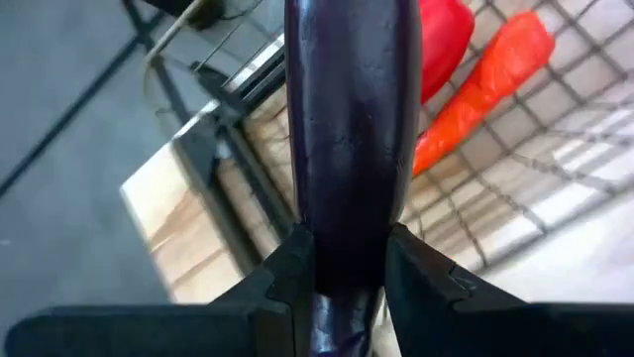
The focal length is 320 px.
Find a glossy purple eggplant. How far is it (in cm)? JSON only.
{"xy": [353, 38], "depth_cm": 8.2}
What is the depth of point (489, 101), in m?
0.219
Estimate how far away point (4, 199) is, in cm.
200.7
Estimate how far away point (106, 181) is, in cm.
165.1
